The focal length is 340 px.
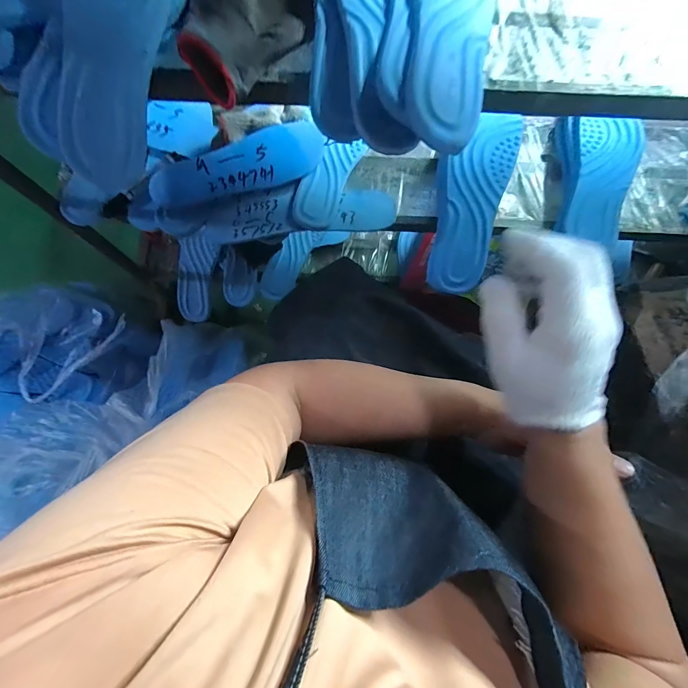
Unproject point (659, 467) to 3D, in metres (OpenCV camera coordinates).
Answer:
(0.377, 0.147, 0.403)

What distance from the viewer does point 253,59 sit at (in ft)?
0.908

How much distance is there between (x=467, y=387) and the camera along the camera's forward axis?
33.0cm

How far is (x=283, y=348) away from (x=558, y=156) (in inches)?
19.67

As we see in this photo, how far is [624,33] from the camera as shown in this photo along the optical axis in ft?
1.005

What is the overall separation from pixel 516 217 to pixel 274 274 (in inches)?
16.82

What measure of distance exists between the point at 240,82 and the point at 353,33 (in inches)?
3.85

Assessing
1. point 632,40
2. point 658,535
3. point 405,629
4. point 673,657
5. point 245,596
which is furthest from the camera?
point 658,535

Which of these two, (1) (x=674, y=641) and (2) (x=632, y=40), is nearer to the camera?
(1) (x=674, y=641)

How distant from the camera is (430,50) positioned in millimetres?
258

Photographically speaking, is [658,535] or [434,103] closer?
[434,103]

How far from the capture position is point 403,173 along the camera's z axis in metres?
0.488

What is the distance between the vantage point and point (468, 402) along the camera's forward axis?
1.081 ft

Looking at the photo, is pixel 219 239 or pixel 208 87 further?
pixel 219 239

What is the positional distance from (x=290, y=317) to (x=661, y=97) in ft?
1.541

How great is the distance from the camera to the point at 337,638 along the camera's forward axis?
0.551 ft

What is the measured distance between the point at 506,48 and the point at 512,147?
6.31 inches

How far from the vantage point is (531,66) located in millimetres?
293

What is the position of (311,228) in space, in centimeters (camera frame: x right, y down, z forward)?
(-4.3, -15.6, 45.6)

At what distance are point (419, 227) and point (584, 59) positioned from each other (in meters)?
0.228

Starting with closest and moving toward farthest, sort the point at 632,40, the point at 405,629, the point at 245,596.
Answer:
1. the point at 245,596
2. the point at 405,629
3. the point at 632,40

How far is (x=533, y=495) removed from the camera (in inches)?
11.84

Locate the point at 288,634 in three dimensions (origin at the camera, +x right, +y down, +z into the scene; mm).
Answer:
(-25, 131, 152)
